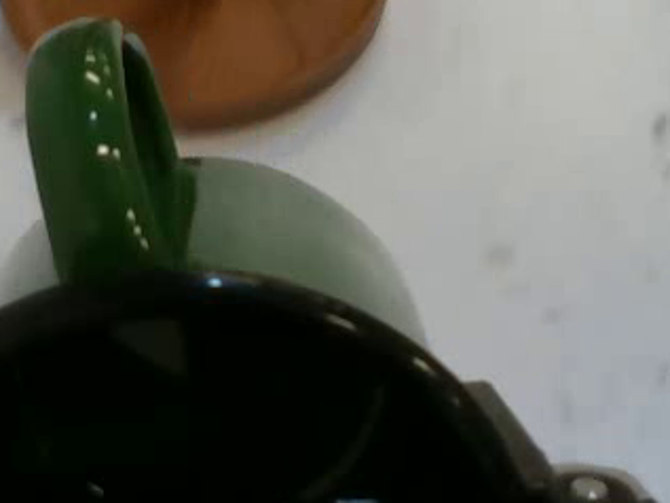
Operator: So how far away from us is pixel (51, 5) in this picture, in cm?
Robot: Roughly 46.0 cm from the viewpoint.
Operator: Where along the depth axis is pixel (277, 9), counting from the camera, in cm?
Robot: Roughly 45.7 cm.
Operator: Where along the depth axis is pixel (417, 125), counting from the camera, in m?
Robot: Roughly 0.443 m from the viewpoint.
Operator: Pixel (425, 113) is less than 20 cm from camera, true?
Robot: no
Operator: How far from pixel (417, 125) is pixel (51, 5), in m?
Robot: approx 0.141 m
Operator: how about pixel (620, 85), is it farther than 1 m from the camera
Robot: no
